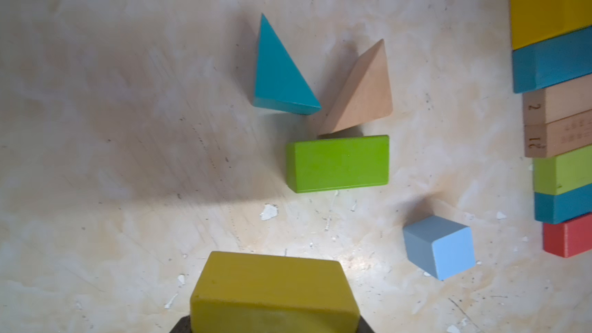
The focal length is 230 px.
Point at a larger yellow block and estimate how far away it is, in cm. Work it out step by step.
Position in the image: (274, 308)
Edges: (190, 305), (358, 319)
Span in the image = sqrt((358 - 190)**2 + (319 - 305)**2) = 169 px
Real span ~ 5.8 cm
Depth = focal length * real span / span in the image = 230 * 5.8 / 169 = 7.9 cm
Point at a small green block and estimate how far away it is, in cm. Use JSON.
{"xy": [341, 163], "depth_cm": 13.9}
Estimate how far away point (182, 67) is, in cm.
14.7
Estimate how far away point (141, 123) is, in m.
0.15
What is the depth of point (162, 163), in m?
0.15
